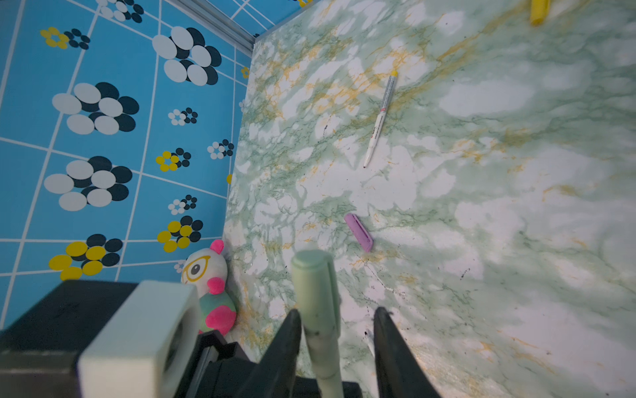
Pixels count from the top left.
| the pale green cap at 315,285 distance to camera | 7.3 cm |
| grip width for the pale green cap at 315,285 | 1.5 cm |
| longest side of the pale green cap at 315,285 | 2.8 cm |
